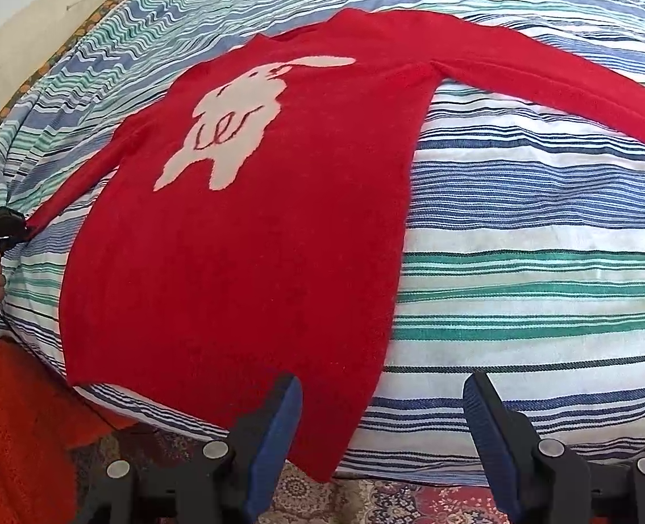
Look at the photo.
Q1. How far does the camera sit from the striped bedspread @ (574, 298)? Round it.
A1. 13 cm

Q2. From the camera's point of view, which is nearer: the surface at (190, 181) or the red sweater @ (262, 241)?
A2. The red sweater @ (262, 241)

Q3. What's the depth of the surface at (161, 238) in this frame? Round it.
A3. 25 cm

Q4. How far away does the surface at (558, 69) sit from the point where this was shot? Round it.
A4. 21 cm

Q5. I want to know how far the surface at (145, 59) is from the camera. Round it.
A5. 70 cm

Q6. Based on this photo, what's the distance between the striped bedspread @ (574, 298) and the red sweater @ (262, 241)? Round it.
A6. 17 cm

